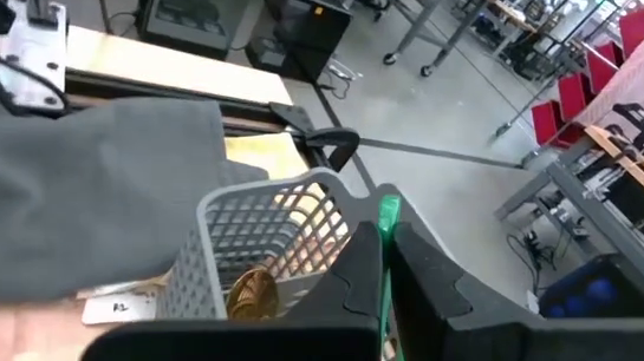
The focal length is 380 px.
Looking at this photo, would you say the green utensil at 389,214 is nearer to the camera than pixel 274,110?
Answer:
Yes
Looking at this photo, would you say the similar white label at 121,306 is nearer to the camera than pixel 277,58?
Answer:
Yes
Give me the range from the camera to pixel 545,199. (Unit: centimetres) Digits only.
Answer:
250.4
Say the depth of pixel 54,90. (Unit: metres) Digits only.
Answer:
0.363
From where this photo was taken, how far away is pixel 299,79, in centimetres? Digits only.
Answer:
252.0
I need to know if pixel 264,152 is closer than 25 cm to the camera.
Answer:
No
